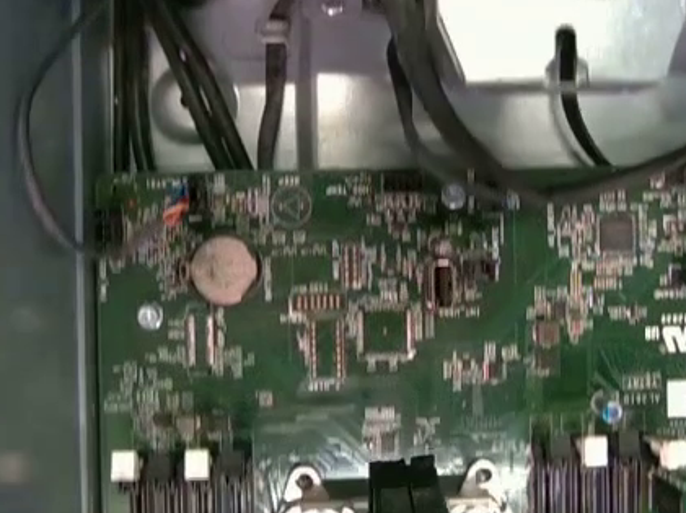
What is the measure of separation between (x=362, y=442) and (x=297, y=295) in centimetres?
5.0

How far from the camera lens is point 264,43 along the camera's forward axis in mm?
213

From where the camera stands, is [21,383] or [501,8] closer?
[501,8]

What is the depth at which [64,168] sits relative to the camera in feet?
0.61

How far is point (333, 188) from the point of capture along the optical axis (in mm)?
201

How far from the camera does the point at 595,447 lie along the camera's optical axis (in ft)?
0.61

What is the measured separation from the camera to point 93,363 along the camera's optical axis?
20.2cm

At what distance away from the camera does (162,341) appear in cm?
20.3

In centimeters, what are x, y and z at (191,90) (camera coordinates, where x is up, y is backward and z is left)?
(5.3, -20.7, 4.9)

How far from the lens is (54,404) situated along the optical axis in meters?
0.18

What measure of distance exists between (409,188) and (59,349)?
11.1 cm

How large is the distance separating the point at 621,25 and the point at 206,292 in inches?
5.27

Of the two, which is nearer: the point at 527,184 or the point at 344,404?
the point at 527,184

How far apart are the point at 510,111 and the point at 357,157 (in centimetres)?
5.4

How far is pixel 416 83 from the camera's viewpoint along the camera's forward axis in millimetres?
135

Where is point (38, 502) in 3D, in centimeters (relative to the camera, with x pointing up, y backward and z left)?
(-6.3, -17.1, 7.8)

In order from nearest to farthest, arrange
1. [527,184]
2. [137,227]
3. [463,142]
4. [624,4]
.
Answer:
[624,4]
[463,142]
[527,184]
[137,227]

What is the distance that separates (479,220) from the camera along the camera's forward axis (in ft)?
0.66

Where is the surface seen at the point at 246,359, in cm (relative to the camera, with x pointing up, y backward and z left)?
(-3.2, -20.3, 2.9)

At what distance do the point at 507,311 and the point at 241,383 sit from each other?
8.6 centimetres

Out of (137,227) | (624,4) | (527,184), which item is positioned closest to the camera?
(624,4)

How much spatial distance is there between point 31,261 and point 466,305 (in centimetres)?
12.4

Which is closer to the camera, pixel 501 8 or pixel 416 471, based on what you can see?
pixel 501 8
